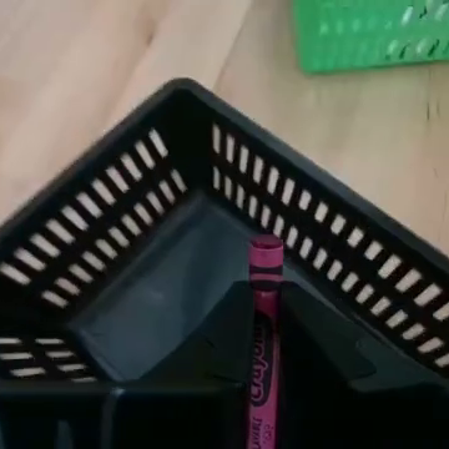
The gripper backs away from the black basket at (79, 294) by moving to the right.
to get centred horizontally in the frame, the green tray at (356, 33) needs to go left.
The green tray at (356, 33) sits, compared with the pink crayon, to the right in the photo.
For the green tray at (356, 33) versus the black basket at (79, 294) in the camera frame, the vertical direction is up.
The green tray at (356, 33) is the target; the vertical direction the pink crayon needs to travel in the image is up.
